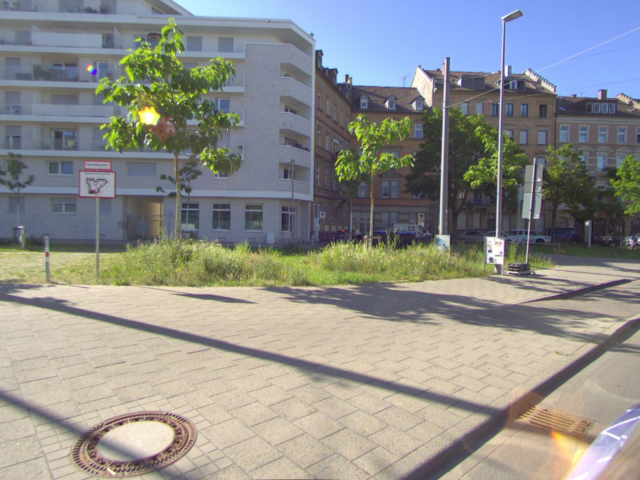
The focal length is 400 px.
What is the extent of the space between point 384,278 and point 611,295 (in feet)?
18.8

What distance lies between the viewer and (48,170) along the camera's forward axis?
3245cm

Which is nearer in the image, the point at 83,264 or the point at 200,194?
the point at 83,264

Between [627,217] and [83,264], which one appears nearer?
[83,264]

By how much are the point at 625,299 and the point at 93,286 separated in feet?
40.0

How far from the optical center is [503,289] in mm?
10111

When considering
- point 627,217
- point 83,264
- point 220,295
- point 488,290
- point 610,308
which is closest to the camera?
point 220,295

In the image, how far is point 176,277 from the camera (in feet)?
28.9

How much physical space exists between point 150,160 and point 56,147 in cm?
759

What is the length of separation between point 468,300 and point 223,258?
595 centimetres

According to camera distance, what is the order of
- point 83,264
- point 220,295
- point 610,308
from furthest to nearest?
point 83,264 > point 610,308 > point 220,295

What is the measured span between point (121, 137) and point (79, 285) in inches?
158

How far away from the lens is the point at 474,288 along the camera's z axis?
32.9ft

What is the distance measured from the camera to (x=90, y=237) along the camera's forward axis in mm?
33112

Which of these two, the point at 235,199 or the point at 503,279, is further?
the point at 235,199

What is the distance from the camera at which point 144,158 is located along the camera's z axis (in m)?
32.9

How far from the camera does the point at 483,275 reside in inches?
503

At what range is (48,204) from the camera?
107 ft

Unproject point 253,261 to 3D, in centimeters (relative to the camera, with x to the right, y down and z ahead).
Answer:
(-203, 61, 1191)

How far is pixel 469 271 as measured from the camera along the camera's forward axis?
41.6ft

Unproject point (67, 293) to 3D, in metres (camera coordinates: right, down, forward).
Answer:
(-4.63, 0.93, 7.02)

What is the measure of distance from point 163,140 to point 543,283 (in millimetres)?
10976

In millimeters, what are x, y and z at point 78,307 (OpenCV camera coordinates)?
(-3740, 1008, 5935)
